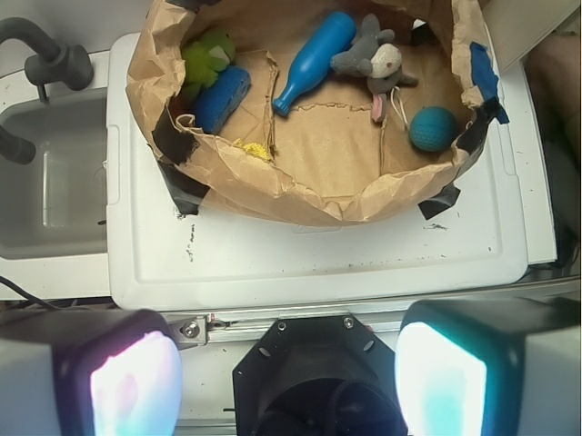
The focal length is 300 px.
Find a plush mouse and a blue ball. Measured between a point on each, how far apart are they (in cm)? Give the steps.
Plush mouse: at (352, 63), depth ~ 26.5 cm
Blue ball: at (433, 126), depth ~ 25.8 cm
Offset across the image ~ 9.2 cm
Depth offset = 26.5 - 25.8 = 0.7 cm
Total distance = sqrt(offset across the image**2 + depth offset**2) = sqrt(9.2**2 + 0.7**2) = 9.2 cm
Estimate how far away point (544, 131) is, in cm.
29.3
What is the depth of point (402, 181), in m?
0.167
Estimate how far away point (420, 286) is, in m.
0.282
